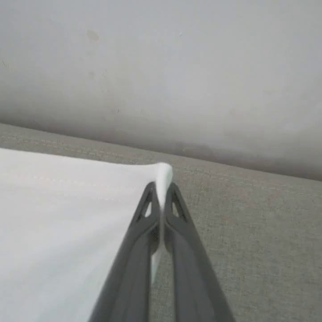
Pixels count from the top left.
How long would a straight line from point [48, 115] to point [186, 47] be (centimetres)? 22.3 centimetres.
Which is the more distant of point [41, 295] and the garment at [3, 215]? The garment at [3, 215].
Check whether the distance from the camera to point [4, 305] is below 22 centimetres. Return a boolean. True
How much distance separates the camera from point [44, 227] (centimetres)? 18.7 centimetres.
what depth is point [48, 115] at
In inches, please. 12.0 inches.
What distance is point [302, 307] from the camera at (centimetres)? 15.4 centimetres.
